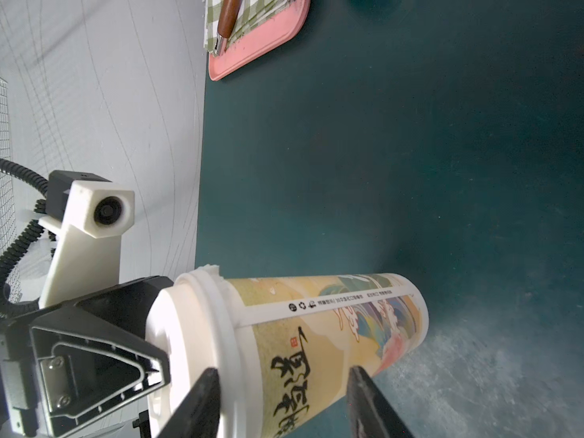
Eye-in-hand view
Input: Along the gripper's forward direction, how far do the fingertips have left to the cup?
Output: Looking down the gripper's axis, the fingertips are behind the cup by 1.1 in.
